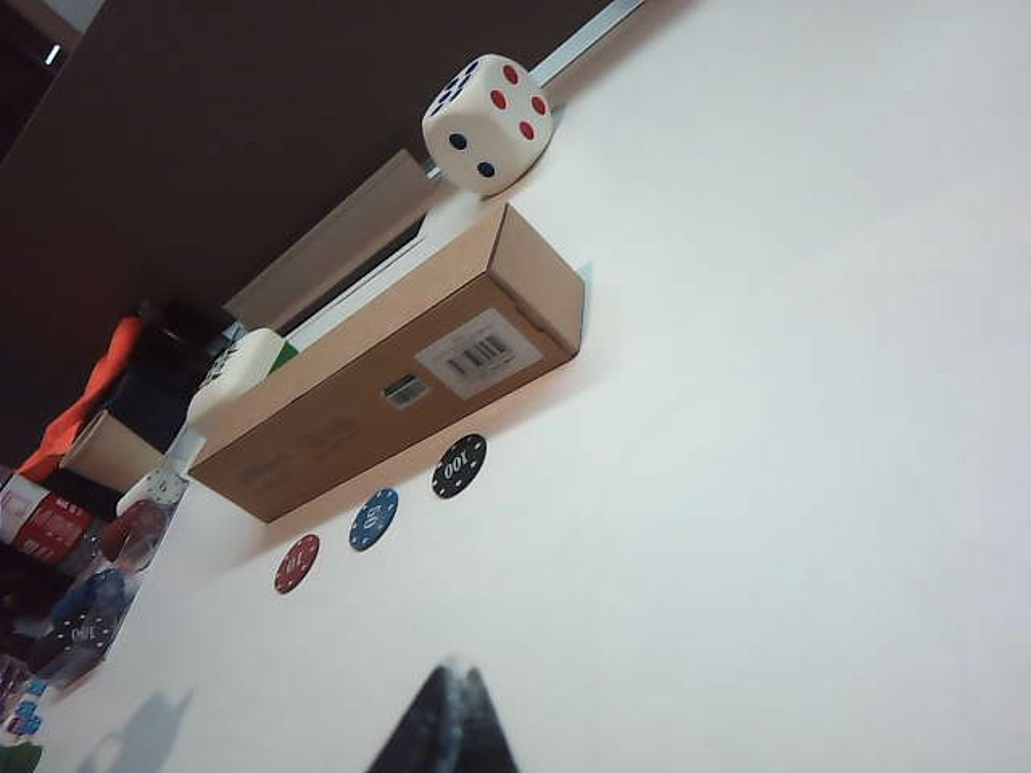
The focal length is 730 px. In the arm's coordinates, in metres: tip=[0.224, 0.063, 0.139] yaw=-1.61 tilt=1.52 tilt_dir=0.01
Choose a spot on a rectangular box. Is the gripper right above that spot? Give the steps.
Rectangular box: pixel (389, 371)
Where the gripper would land: below the picture
Error right in the picture ≈ -0.148 m
Error up in the picture ≈ 0.273 m
Picture right, in the arm's axes = (cos(yaw), sin(yaw)) = (cos(-1.61), sin(-1.61)) = (-0.039, -0.999)
Picture up, in the arm's axes = (-sin(yaw), cos(yaw)) = (0.999, -0.039)
Move = error right · picture right + error up · picture up = -0.148 · (-0.039, -0.999) + 0.273 · (0.999, -0.039) = (0.278, 0.137) m
Target = tip + move = (0.224, 0.063) + (0.278, 0.137) = (0.502, 0.200) m
Length of the move = √(0.278² + 0.137²) = 0.310 m
Lined up (within 0.02 m)? 0.310 ≥ 0.02, so no
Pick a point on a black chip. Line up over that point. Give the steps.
Black chip: pixel (459, 466)
Where the gripper would land: below the picture
Error right in the picture ≈ -0.136 m
Error up in the picture ≈ 0.231 m
Picture right, in the arm's axes = (cos(yaw), sin(yaw)) = (cos(-1.61), sin(-1.61)) = (-0.039, -0.999)
Picture up, in the arm's axes = (-sin(yaw), cos(yaw)) = (0.999, -0.039)
Move = error right · picture right + error up · picture up = -0.136 · (-0.039, -0.999) + 0.231 · (0.999, -0.039) = (0.236, 0.127) m
Target = tip + move = (0.224, 0.063) + (0.236, 0.127) = (0.460, 0.190) m
Length of the move = √(0.236² + 0.127²) = 0.268 m
Lined up already (within 0.02 m)? 0.268 ≥ 0.02, so no
